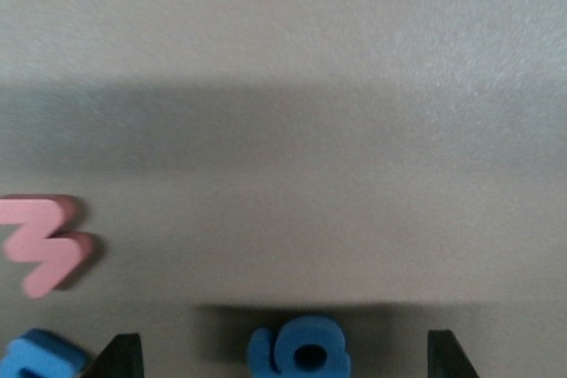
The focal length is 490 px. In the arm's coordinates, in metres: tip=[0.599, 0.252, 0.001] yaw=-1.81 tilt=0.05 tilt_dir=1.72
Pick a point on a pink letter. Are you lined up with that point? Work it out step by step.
Pink letter: at (38, 242)
Where the gripper would land: (286, 338)
Error right in the image ≈ -0.082 m
Error up in the image ≈ 0.035 m
Image right, in the arm's axes = (cos(yaw), sin(yaw)) = (cos(-1.81), sin(-1.81)) = (-0.237, -0.972)
Image up, in the arm's axes = (-sin(yaw), cos(yaw)) = (0.972, -0.237)
Move = error right × image right + error up × image up = -0.082 × (-0.237, -0.972) + 0.035 × (0.972, -0.237) = (0.053, 0.071) m
New position = tip + move = (0.599, 0.252) + (0.053, 0.071) = (0.652, 0.323) m
Length of the move = √(0.053² + 0.071²) = 0.089 m
Lined up (within 0.02 m)? 0.089 ≥ 0.02, so no
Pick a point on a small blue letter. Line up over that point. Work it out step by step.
Small blue letter: at (298, 352)
Where the gripper would land: (286, 338)
Error right in the image ≈ 0.004 m
Error up in the image ≈ -0.006 m
Image right, in the arm's axes = (cos(yaw), sin(yaw)) = (cos(-1.81), sin(-1.81)) = (-0.237, -0.972)
Image up, in the arm's axes = (-sin(yaw), cos(yaw)) = (0.972, -0.237)
Move = error right × image right + error up × image up = 0.004 × (-0.237, -0.972) + (-0.006) × (0.972, -0.237) = (-0.007, -0.002) m
New position = tip + move = (0.599, 0.252) + (-0.007, -0.002) = (0.592, 0.250) m
Length of the move = √((-0.007)² + (-0.002)²) = 0.007 m
Already lined up (within 0.02 m)? 0.007 < 0.02, so yes
